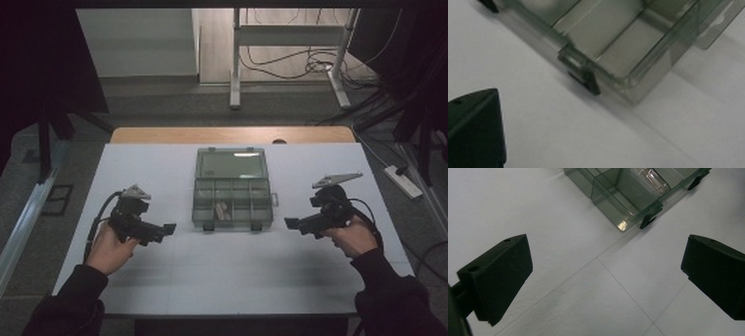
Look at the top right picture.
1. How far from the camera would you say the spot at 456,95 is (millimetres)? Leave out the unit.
249
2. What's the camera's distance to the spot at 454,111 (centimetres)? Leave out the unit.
8.0
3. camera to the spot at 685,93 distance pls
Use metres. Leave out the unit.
0.199
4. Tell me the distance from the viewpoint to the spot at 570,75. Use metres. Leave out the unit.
0.229
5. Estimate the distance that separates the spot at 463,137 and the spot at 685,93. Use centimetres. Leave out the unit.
15.0
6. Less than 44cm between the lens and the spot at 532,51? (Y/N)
Y.
